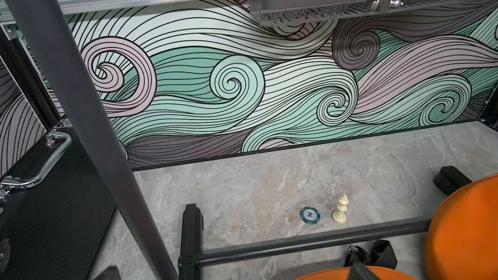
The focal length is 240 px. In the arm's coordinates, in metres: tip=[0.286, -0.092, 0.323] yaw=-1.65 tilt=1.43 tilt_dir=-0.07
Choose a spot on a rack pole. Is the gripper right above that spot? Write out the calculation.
Rack pole: pixel (80, 105)
Spot straight below the gripper: below the image
Offset right in the image ≈ -0.090 m
Offset up in the image ≈ 0.078 m
Image right, in the arm's axes = (cos(yaw), sin(yaw)) = (cos(-1.65), sin(-1.65)) = (-0.079, -0.997)
Image up, in the arm's axes = (-sin(yaw), cos(yaw)) = (0.997, -0.079)
Move = offset right × image right + offset up × image up = -0.090 × (-0.079, -0.997) + 0.078 × (0.997, -0.079) = (0.085, 0.084) m
New position = tip + move = (0.286, -0.092) + (0.085, 0.084) = (0.371, -0.008) m
Length of the move = √(0.085² + 0.084²) = 0.120 m
Lined up (within 0.02 m)? 0.120 ≥ 0.02, so no
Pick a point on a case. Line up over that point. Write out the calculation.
Case: pixel (48, 232)
Spot straight below the gripper: below the image
Offset right in the image ≈ -0.275 m
Offset up in the image ≈ 0.153 m
Image right, in the arm's axes = (cos(yaw), sin(yaw)) = (cos(-1.65), sin(-1.65)) = (-0.079, -0.997)
Image up, in the arm's axes = (-sin(yaw), cos(yaw)) = (0.997, -0.079)
Move = offset right × image right + offset up × image up = -0.275 × (-0.079, -0.997) + 0.153 × (0.997, -0.079) = (0.174, 0.262) m
New position = tip + move = (0.286, -0.092) + (0.174, 0.262) = (0.460, 0.170) m
Length of the move = √(0.174² + 0.262²) = 0.315 m
Lined up already (within 0.02 m)? 0.315 ≥ 0.02, so no
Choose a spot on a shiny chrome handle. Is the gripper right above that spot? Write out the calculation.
Shiny chrome handle: pixel (53, 159)
Spot straight below the gripper: below the image
Offset right in the image ≈ -0.272 m
Offset up in the image ≈ 0.217 m
Image right, in the arm's axes = (cos(yaw), sin(yaw)) = (cos(-1.65), sin(-1.65)) = (-0.079, -0.997)
Image up, in the arm's axes = (-sin(yaw), cos(yaw)) = (0.997, -0.079)
Move = offset right × image right + offset up × image up = -0.272 × (-0.079, -0.997) + 0.217 × (0.997, -0.079) = (0.238, 0.254) m
New position = tip + move = (0.286, -0.092) + (0.238, 0.254) = (0.524, 0.162) m
Length of the move = √(0.238² + 0.254²) = 0.348 m
Lined up (within 0.02 m)? 0.348 ≥ 0.02, so no
